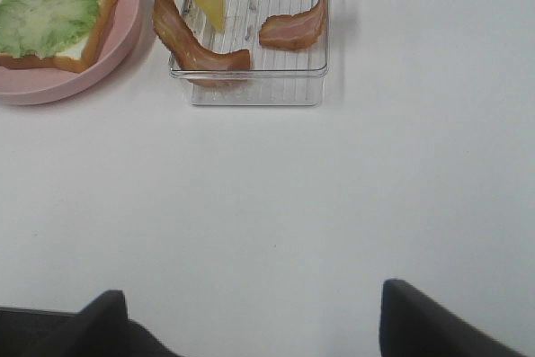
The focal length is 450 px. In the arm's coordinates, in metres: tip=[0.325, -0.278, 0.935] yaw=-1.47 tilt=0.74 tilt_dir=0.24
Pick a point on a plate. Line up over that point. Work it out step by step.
Plate: pixel (6, 85)
Going straight down, the gripper lands at: (274, 350)
Offset right in the image ≈ -0.256 m
Offset up in the image ≈ 0.248 m
Image right, in the arm's axes = (cos(yaw), sin(yaw)) = (cos(-1.47), sin(-1.47)) = (0.101, -0.995)
Image up, in the arm's axes = (-sin(yaw), cos(yaw)) = (0.995, 0.101)
Move = offset right × image right + offset up × image up = -0.256 × (0.101, -0.995) + 0.248 × (0.995, 0.101) = (0.221, 0.280) m
Goal = tip + move = (0.325, -0.278) + (0.221, 0.280) = (0.546, 0.002) m
Distance to move = √(0.221² + 0.280²) = 0.357 m
Lined up already (within 0.02 m)? 0.357 ≥ 0.02, so no
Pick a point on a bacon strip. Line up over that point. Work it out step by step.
Bacon strip: pixel (284, 31)
Going straight down, the gripper lands at: (274, 350)
Offset right in the image ≈ 0.015 m
Offset up in the image ≈ 0.285 m
Image right, in the arm's axes = (cos(yaw), sin(yaw)) = (cos(-1.47), sin(-1.47)) = (0.101, -0.995)
Image up, in the arm's axes = (-sin(yaw), cos(yaw)) = (0.995, 0.101)
Move = offset right × image right + offset up × image up = 0.015 × (0.101, -0.995) + 0.285 × (0.995, 0.101) = (0.285, 0.014) m
Goal = tip + move = (0.325, -0.278) + (0.285, 0.014) = (0.610, -0.264) m
Distance to move = √(0.285² + 0.014²) = 0.285 m
Lined up already (within 0.02 m)? 0.285 ≥ 0.02, so no
